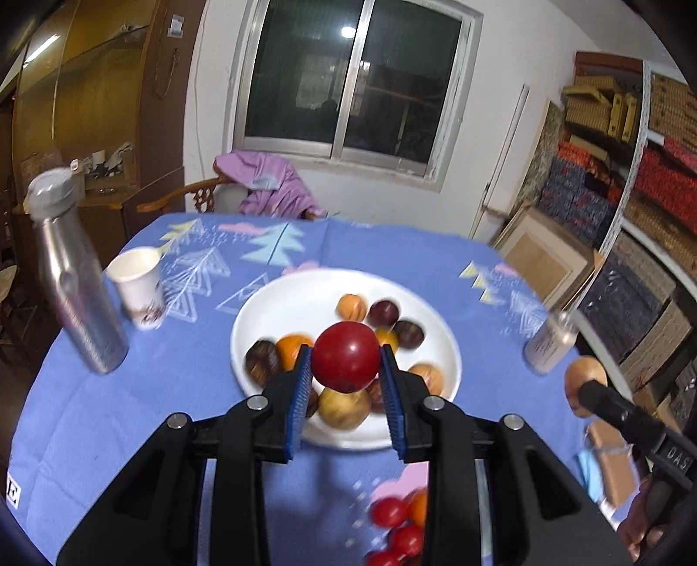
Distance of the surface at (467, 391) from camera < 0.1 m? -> no
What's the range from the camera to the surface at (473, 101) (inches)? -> Approximately 40.1 in.
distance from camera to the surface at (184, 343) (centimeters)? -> Its depth is about 26.9 cm.
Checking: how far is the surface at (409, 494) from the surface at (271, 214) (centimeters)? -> 100.5 cm
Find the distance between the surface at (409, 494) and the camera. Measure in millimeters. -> Looks like 183 mm.
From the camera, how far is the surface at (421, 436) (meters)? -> It's about 0.066 m away.
